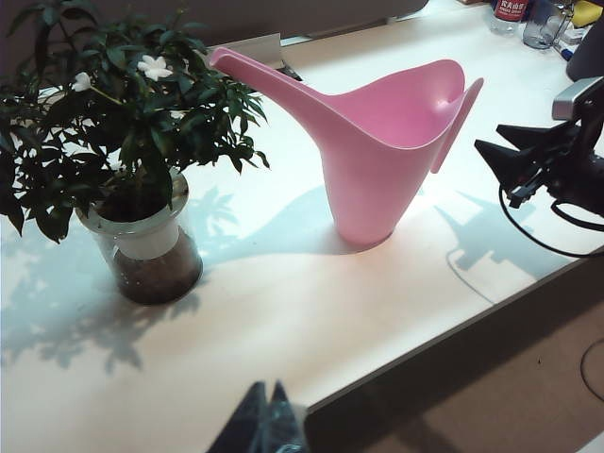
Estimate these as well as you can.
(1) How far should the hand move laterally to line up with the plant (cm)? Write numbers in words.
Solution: Left: thirteen centimetres.
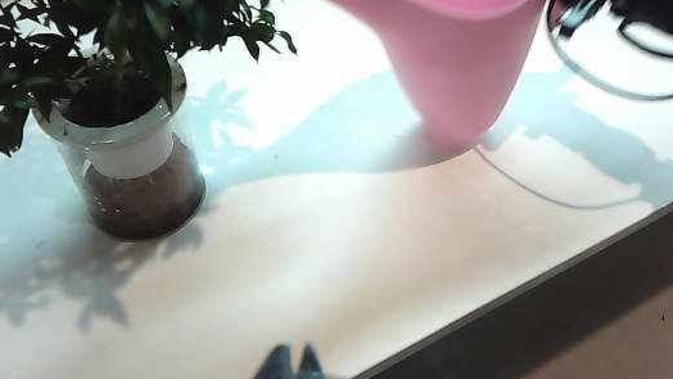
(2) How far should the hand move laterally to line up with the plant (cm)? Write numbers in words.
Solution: Left: sixteen centimetres.
